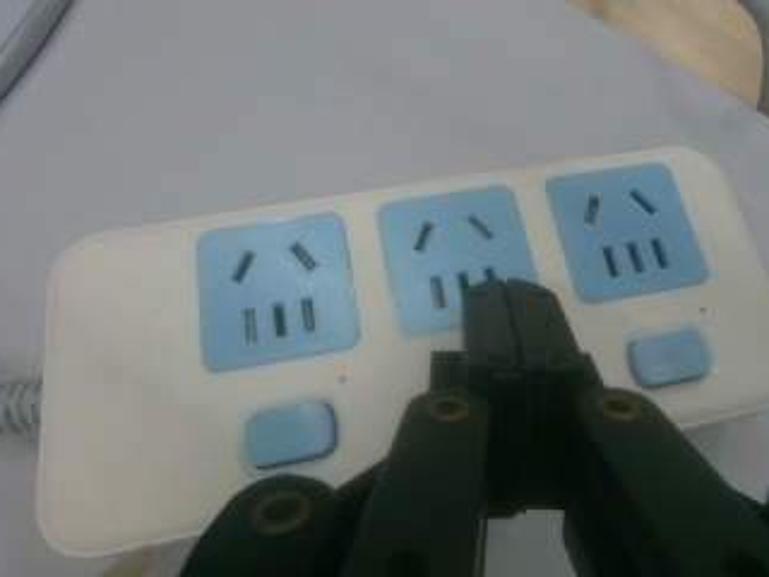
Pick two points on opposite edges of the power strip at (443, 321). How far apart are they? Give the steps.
Real size ≈ 16.2 cm
Opposite edges: (45, 406), (754, 256)
Size in pixels = √((754 - 45)² + (406 - 256)²) = 725 px
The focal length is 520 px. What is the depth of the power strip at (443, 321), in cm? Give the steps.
Distance = focal length · real size / size in pixels = 520 · 16.2 / 725 = 11.6 cm
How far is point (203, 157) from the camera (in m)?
0.16
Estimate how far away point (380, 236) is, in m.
0.12
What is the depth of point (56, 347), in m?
0.11
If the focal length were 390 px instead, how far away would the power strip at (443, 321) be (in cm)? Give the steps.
Distance = focal length · real size / size in pixels = 390 · 16.2 / 725 = 8.7 cm
